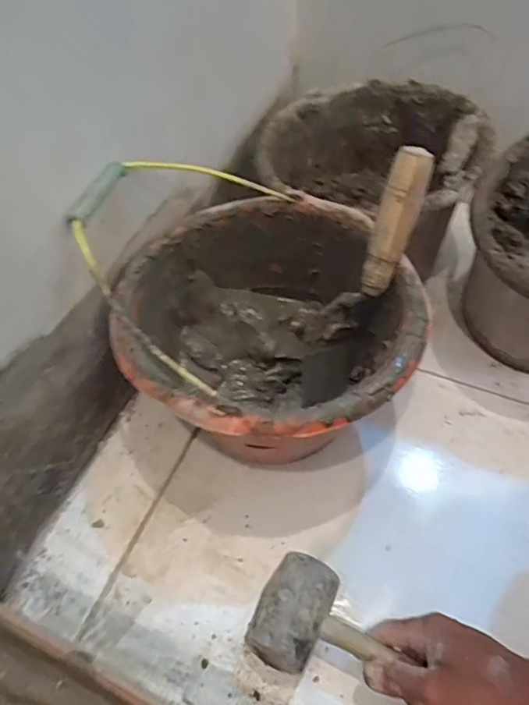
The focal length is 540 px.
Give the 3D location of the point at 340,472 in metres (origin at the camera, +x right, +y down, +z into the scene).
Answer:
(0.086, 0.137, 0.607)

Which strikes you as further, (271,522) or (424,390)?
(424,390)

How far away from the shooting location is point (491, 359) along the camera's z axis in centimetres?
68.2

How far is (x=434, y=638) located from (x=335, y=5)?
797mm

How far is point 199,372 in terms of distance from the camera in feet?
2.01

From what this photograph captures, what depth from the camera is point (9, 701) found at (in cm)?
35.4

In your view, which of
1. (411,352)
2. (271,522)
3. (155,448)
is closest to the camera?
(411,352)

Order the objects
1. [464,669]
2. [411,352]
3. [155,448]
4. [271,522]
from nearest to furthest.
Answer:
[464,669], [411,352], [271,522], [155,448]

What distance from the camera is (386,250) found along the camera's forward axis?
1.651ft

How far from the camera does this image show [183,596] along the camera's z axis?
1.766ft

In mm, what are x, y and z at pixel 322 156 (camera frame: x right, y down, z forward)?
(85, -288, 787)

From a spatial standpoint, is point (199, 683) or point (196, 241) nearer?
point (199, 683)

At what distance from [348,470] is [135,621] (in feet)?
0.89

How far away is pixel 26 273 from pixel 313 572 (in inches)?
14.66

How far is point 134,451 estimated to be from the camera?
63.6cm

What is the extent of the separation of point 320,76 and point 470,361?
561 mm

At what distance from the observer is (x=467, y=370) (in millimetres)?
676

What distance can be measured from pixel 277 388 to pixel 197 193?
0.26m

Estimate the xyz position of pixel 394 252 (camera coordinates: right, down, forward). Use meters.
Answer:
(0.122, -0.094, 0.502)

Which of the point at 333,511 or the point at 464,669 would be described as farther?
the point at 333,511

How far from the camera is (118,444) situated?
0.64m

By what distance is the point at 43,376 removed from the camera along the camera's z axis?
503mm

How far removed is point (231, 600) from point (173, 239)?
1.223 ft
